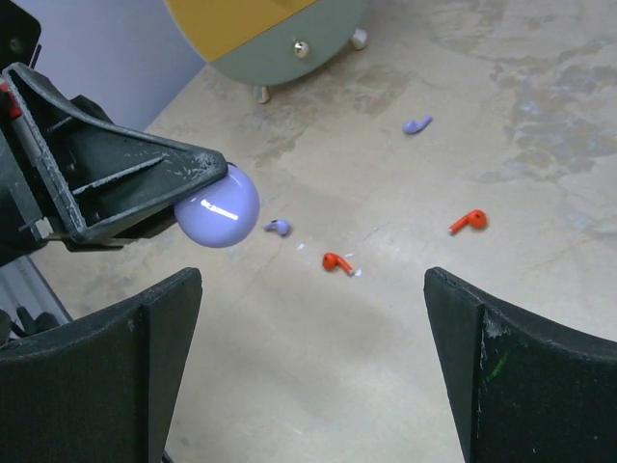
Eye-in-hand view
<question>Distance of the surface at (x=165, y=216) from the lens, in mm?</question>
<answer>It's about 232 mm away.</answer>
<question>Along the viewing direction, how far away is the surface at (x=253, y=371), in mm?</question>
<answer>About 343 mm from the camera.</answer>
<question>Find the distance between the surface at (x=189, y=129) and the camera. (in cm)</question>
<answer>Looks like 58.2 cm.</answer>
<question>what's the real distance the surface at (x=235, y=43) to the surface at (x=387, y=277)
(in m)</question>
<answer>Approximately 0.329 m.</answer>
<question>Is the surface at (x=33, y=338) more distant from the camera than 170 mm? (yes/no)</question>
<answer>No.</answer>
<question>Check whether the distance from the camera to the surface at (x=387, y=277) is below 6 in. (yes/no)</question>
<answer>No.</answer>
